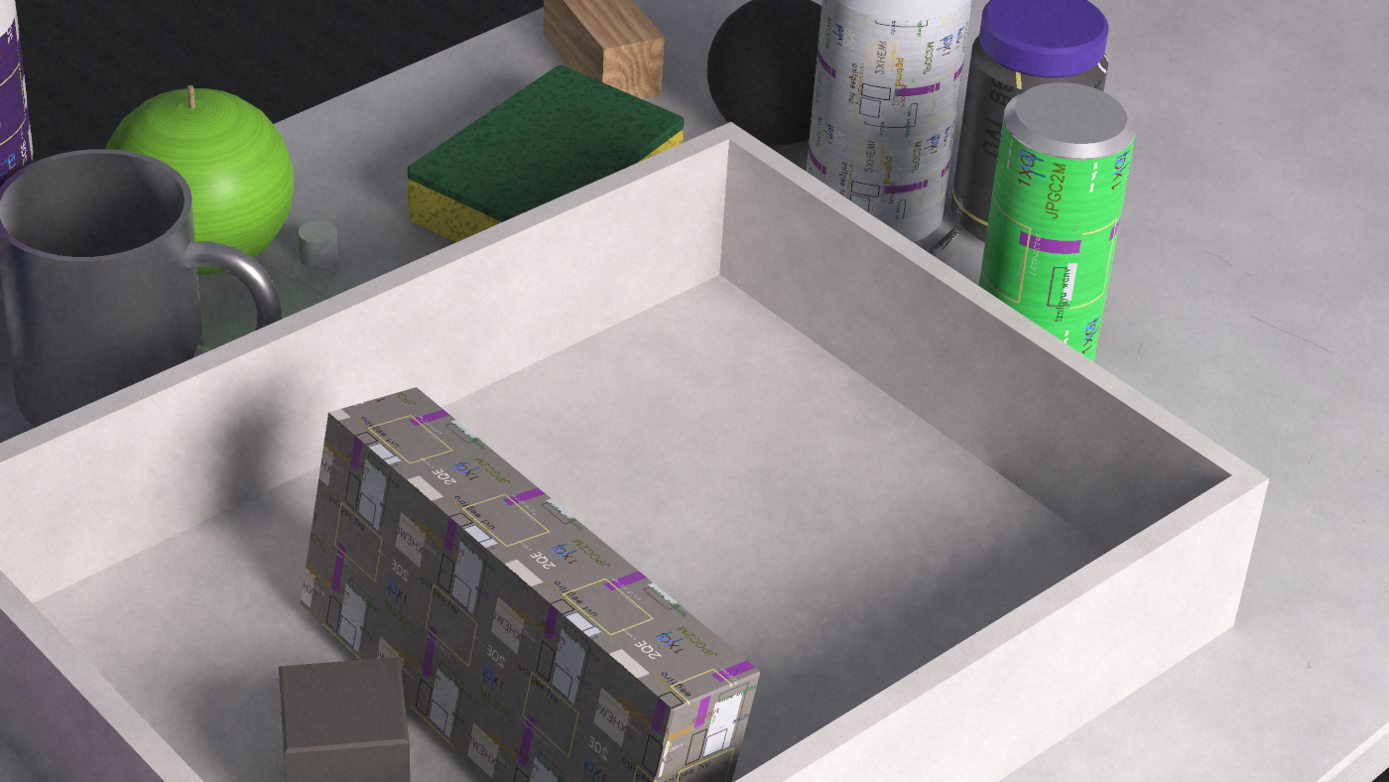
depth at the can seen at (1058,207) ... 1086 mm
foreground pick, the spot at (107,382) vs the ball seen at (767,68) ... the spot at (107,382)
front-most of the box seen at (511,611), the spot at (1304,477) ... the box seen at (511,611)
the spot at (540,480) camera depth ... 1097 mm
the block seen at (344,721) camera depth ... 929 mm
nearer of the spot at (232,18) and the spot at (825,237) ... the spot at (825,237)
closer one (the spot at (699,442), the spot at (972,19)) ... the spot at (699,442)
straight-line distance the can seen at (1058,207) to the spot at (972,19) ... 339 mm
